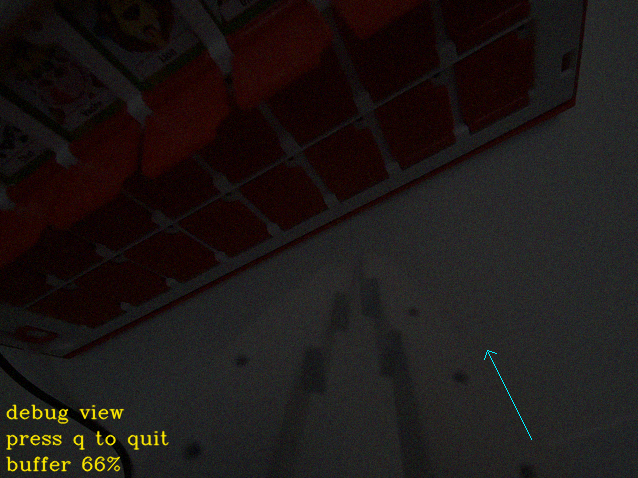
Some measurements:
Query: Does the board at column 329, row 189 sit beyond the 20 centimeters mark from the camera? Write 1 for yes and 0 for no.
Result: 0
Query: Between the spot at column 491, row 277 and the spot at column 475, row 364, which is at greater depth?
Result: spot at column 491, row 277
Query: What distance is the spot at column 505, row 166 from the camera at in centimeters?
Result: 16.0
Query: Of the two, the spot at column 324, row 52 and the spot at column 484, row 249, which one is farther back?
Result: spot at column 484, row 249
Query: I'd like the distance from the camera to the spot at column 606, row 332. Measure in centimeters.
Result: 15.5
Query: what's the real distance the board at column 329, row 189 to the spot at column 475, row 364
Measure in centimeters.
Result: 10.3
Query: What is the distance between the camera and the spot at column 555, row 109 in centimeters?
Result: 14.9
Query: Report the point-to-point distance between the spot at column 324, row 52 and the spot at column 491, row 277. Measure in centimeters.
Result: 12.6
